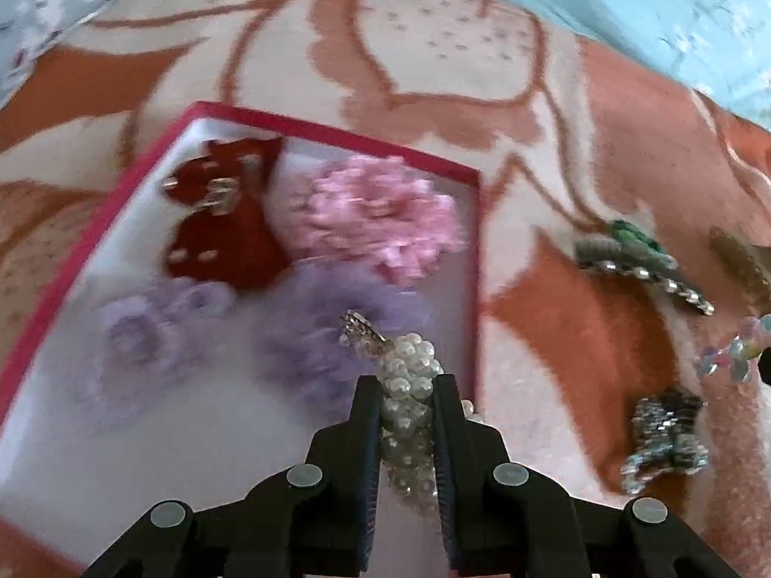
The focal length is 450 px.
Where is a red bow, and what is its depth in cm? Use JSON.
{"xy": [228, 221], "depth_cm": 23.6}
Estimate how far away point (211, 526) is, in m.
0.069
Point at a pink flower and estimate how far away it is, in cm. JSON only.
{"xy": [378, 217], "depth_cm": 24.8}
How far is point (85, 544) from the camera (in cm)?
12.7
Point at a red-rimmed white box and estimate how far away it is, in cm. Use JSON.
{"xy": [34, 353], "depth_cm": 16.1}
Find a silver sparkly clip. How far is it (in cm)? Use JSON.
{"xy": [667, 433], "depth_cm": 25.4}
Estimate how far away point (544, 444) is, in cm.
22.7
